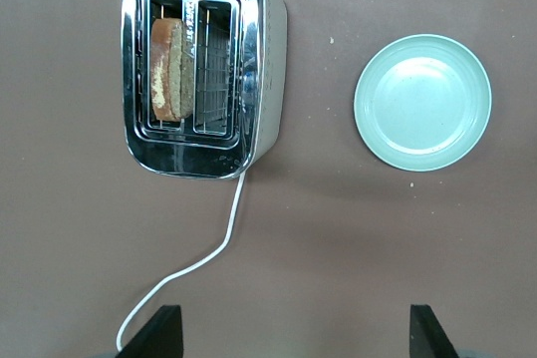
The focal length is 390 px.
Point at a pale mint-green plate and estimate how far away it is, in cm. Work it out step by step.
Location: (423, 92)
Edges: (354, 102), (490, 102)
Span in pixels = 490 − 354 = 136 px
True span ≈ 19.7 cm
Distance = focal length × true span ÷ span in pixels = 390 × 19.7 ÷ 136 = 56.5 cm
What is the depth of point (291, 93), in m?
0.592
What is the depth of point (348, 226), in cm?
63.3
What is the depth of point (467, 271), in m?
0.639
